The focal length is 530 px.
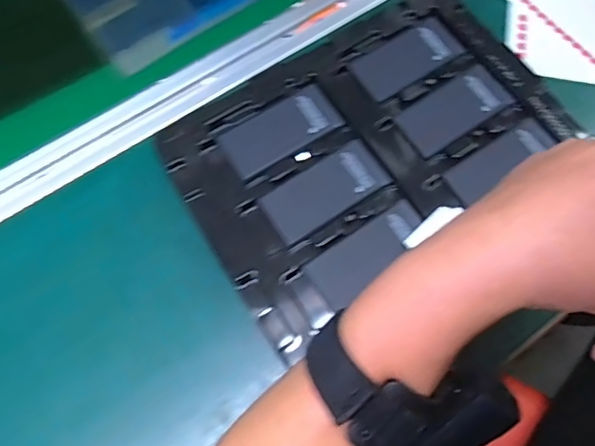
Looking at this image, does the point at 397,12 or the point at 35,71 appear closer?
the point at 397,12

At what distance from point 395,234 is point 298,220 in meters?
0.068

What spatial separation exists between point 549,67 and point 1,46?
0.558 meters

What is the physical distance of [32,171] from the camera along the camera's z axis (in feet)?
1.432

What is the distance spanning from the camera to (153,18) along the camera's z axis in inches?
18.88

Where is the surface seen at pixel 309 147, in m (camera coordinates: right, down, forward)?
(0.009, -0.057, 0.393)

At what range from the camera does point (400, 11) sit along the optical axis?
1.384 feet

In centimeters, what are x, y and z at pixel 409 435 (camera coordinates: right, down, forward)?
(4.9, 9.1, 23.5)

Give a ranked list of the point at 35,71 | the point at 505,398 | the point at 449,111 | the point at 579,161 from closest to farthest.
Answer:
the point at 579,161 → the point at 505,398 → the point at 449,111 → the point at 35,71

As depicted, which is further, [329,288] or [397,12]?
[397,12]

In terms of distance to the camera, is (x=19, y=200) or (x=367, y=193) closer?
(x=367, y=193)

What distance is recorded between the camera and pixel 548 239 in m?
0.207

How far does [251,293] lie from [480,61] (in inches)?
9.82

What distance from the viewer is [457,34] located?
41.3cm

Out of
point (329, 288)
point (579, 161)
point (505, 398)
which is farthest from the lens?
point (329, 288)

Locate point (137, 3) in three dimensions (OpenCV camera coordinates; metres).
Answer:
(-0.145, -0.200, 0.480)

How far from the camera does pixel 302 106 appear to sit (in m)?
0.402

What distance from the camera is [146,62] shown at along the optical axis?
0.458m

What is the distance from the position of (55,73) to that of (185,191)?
1.030 feet

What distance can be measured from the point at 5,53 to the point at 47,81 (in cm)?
4.7

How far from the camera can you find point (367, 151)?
388 mm

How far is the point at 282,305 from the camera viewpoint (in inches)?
14.03

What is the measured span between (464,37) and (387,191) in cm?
14.9
